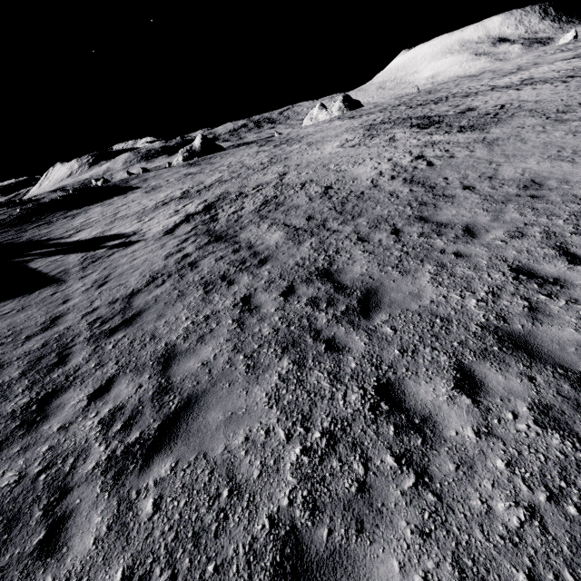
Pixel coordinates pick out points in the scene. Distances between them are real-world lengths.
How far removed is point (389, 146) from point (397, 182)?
1022 cm

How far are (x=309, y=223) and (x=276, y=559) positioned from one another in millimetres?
10080

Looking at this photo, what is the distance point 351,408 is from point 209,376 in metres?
2.42

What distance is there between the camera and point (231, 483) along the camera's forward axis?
3.26 metres

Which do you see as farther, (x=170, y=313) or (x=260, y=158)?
(x=260, y=158)

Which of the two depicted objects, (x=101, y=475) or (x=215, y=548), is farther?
(x=101, y=475)

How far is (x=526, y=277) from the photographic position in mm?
5562

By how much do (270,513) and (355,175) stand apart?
54.0 feet

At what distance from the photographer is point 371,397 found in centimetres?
393

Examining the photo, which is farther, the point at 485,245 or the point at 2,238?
the point at 2,238

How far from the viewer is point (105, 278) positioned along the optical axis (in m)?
10.8

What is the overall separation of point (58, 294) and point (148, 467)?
30.8ft

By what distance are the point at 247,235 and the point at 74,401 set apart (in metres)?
8.26

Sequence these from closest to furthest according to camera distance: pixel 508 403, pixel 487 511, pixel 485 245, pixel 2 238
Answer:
1. pixel 487 511
2. pixel 508 403
3. pixel 485 245
4. pixel 2 238

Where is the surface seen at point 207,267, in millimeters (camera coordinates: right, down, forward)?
(-2739, -763, 9578)

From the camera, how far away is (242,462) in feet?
11.3

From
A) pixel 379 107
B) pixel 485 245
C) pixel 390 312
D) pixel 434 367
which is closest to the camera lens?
pixel 434 367

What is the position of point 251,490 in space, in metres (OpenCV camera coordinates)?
(-0.42, 2.17, 3.15)

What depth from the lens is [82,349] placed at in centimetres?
654

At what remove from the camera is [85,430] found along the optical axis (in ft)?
14.3

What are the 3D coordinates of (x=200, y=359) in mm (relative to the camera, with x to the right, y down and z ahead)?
(-1663, 1262, 5348)

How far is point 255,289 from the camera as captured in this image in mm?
7445

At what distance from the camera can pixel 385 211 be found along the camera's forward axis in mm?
10547
